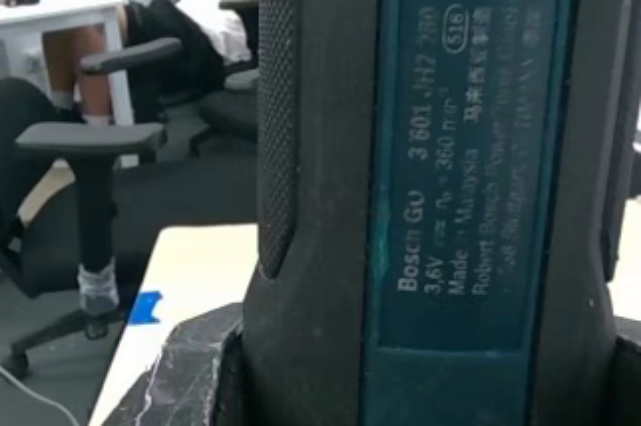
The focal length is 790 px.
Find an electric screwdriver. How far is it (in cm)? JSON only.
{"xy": [448, 76], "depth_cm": 6.1}
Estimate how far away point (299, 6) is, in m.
0.06
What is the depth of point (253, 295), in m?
0.07
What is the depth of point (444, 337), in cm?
6.7
